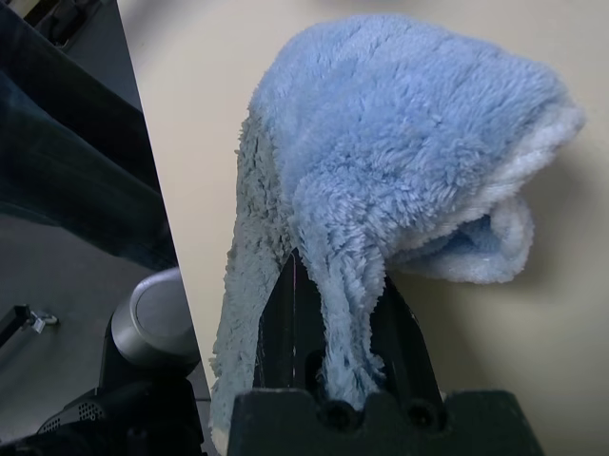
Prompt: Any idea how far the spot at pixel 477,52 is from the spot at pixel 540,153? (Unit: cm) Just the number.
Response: 2.6

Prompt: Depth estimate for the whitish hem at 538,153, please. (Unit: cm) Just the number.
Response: 8.0

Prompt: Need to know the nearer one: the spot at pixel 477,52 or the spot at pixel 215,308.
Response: spot at pixel 477,52

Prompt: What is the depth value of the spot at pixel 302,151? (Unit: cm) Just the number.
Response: 9.3

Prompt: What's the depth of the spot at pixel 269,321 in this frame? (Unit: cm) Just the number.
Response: 8.5

